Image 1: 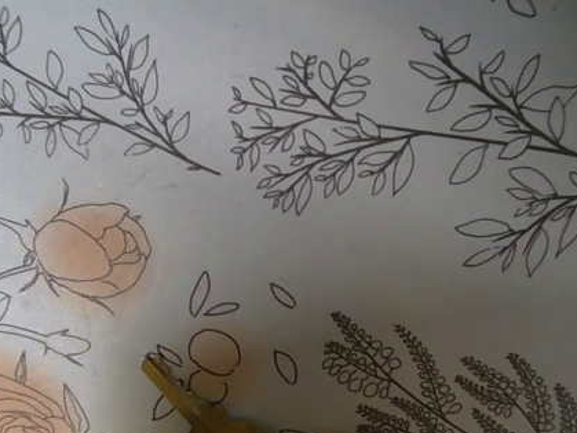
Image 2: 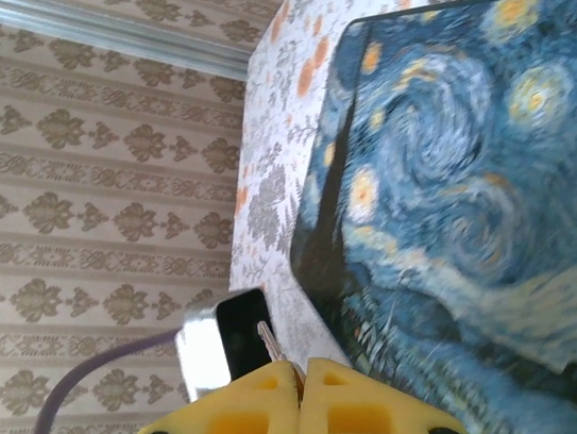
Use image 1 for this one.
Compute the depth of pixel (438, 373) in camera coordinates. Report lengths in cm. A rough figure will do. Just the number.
9
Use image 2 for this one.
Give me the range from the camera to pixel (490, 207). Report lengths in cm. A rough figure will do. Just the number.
10
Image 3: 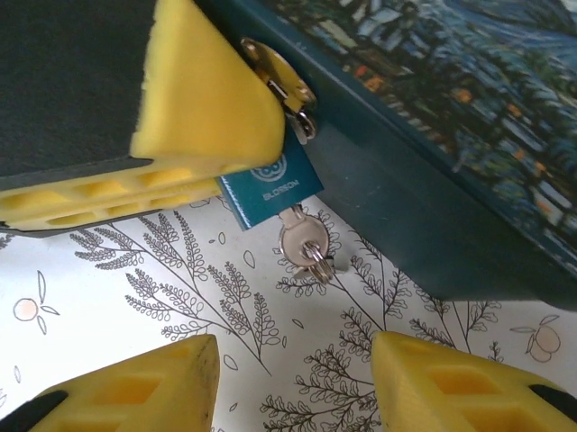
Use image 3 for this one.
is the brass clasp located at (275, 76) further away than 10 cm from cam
No
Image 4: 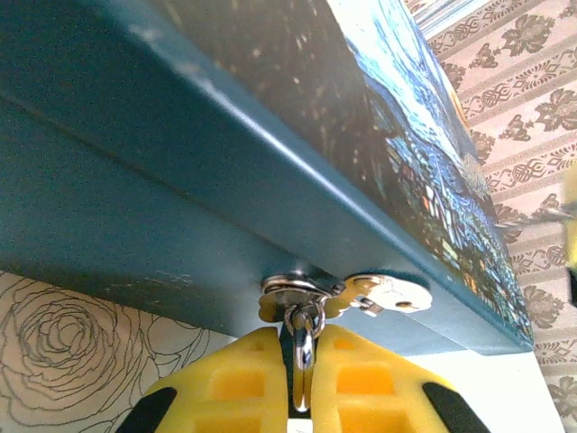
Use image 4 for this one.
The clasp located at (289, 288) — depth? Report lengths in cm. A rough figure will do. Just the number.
7
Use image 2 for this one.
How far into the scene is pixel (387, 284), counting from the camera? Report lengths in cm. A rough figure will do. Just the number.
14
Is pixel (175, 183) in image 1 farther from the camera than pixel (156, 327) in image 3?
No
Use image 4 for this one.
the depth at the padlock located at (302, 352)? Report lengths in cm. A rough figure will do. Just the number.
7
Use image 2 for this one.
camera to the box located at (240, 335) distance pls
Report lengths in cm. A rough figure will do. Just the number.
20
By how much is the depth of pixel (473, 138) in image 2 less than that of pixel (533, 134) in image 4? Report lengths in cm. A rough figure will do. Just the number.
45
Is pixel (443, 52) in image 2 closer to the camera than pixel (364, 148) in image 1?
No
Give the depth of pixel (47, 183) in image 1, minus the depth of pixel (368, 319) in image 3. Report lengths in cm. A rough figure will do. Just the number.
-4
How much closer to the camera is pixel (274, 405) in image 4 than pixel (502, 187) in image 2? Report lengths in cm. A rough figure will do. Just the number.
4
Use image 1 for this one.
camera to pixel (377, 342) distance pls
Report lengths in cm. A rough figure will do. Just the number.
9
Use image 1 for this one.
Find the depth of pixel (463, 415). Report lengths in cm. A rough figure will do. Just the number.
9
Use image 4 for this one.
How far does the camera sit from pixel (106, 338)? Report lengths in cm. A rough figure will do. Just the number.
9
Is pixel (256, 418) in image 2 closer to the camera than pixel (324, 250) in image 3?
Yes
